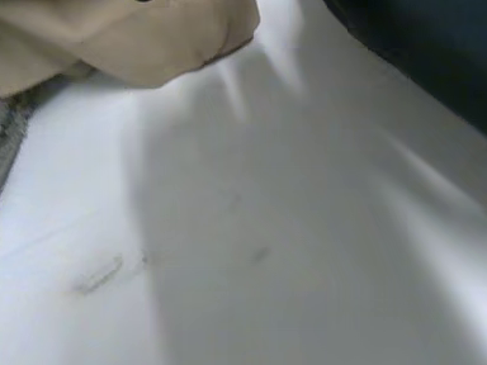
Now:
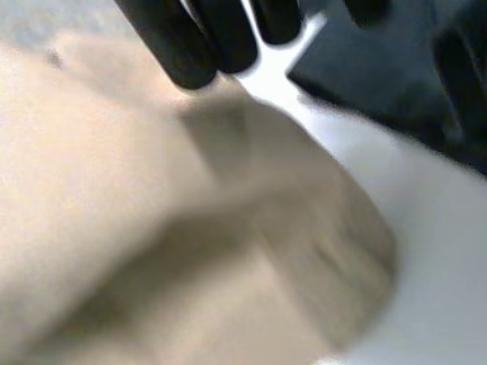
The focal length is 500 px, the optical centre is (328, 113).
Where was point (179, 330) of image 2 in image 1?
[93, 11]
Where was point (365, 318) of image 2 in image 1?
[224, 49]
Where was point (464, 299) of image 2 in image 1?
[291, 48]
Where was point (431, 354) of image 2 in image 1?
[260, 70]
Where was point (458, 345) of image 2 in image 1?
[278, 67]
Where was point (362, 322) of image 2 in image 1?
[221, 50]
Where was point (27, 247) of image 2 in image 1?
out of view
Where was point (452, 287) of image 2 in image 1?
[286, 42]
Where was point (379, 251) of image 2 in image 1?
[246, 11]
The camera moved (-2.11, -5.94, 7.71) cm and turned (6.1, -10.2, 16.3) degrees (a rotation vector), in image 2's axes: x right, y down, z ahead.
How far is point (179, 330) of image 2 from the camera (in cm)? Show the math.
In image 1: (93, 11)
Lens distortion: small
Corrected for the turn = (93, 11) rotated by (-6.1, 10.2, -16.3) degrees = (185, 122)
Disparity in y = 122 - 330 = -208 px
Pixels from centre = 122 - 113 = 9 px
Depth = (focal length * move down - pixels from centre * move ahead) / disparity = (500 * (-5.94) - 9 * 7.71) / (-208) = (-2970 - 69.39) / (-208) = -3039.39 / (-208) = 14.6 cm
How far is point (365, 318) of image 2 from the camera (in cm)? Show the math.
In image 1: (224, 49)
Lens distortion: small
Corrected for the turn = (224, 49) rotated by (-6.1, 10.2, -16.3) degrees = (308, 121)
Disparity in y = 121 - 318 = -197 px
Pixels from centre = 121 - 113 = 8 px
Depth = (focal length * move down - pixels from centre * move ahead) / disparity = (500 * (-5.94) - 8 * 7.71) / (-197) = (-2970 - 61.68) / (-197) = -3031.68 / (-197) = 15.4 cm
